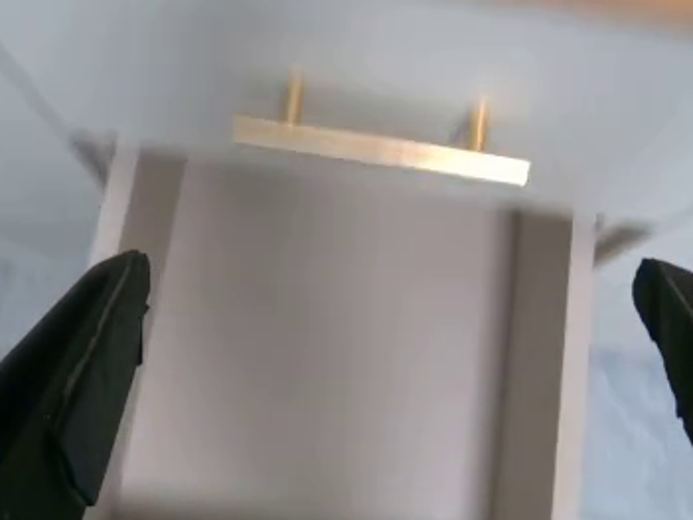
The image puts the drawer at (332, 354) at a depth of 58 centimetres.
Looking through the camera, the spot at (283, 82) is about 30 centimetres away.
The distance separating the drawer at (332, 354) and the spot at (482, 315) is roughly 14 centimetres.
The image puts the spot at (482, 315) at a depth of 59 centimetres.
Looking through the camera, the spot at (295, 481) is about 56 centimetres away.
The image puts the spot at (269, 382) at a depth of 58 centimetres.
